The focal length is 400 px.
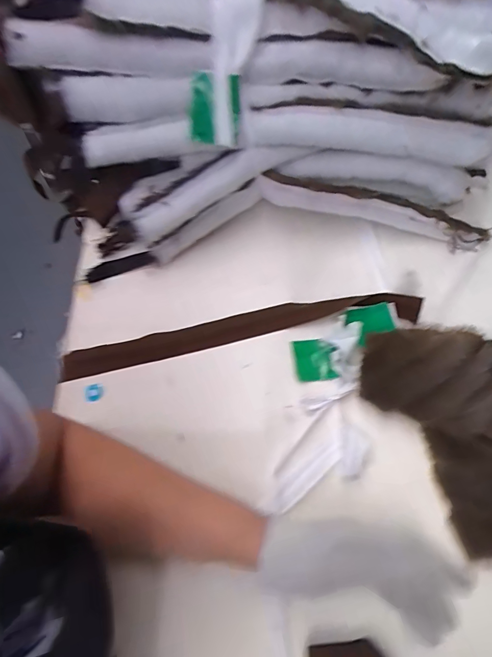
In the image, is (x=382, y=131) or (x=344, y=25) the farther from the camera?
(x=382, y=131)

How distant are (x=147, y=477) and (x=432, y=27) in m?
0.442

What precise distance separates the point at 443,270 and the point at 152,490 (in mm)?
394

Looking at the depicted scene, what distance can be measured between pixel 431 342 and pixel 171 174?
12.39 inches

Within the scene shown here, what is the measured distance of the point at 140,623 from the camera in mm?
348

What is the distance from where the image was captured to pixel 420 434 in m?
0.397

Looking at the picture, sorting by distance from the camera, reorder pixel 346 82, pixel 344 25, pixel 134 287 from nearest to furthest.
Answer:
pixel 344 25 < pixel 346 82 < pixel 134 287

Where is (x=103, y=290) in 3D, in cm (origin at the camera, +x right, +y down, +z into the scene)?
(-16.4, -4.4, 45.5)

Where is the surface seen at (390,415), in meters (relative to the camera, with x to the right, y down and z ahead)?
(0.145, 0.087, 0.399)

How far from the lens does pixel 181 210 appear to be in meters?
0.423

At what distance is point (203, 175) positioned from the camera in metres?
0.416

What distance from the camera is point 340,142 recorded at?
0.392m

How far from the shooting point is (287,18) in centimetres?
34.3

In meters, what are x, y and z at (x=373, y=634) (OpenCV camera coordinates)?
(0.110, 0.263, 0.342)

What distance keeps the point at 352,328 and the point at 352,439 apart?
0.111 metres

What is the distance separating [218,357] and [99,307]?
14.9 centimetres

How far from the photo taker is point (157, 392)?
0.410 metres

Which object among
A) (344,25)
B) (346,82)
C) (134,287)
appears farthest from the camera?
(134,287)

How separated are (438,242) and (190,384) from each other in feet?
1.090

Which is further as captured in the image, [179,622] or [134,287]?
[134,287]

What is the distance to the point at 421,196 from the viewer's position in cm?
46.2

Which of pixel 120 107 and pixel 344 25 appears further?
pixel 120 107

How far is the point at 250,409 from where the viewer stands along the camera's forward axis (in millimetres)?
408
